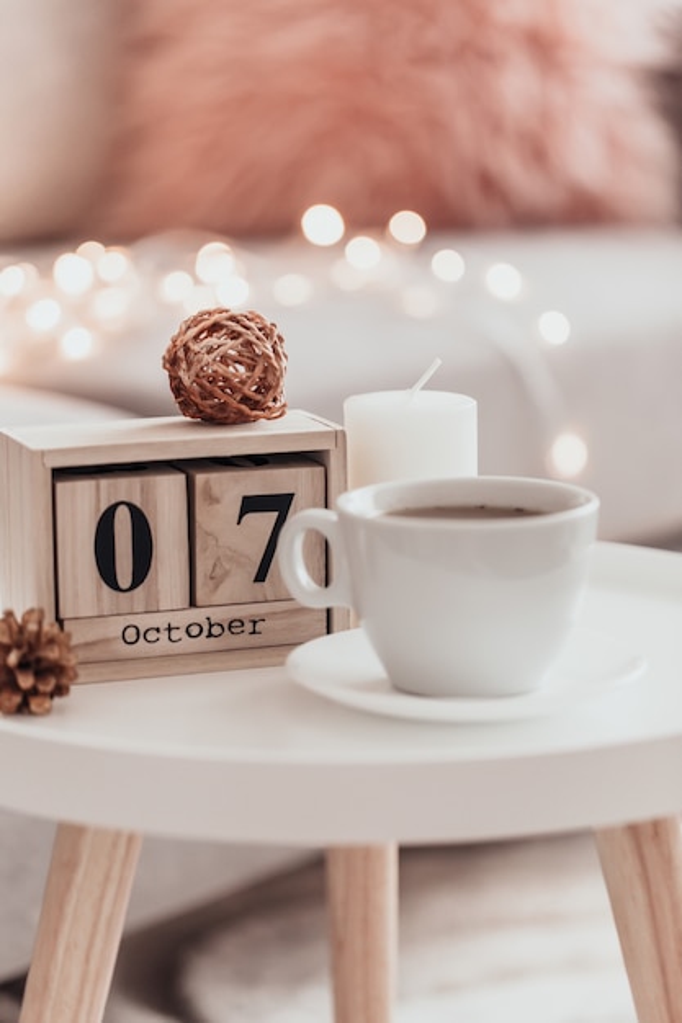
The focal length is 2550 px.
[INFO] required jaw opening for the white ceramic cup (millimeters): 119
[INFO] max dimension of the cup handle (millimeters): 42
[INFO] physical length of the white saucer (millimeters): 140
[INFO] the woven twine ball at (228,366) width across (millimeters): 54
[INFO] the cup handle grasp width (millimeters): 26
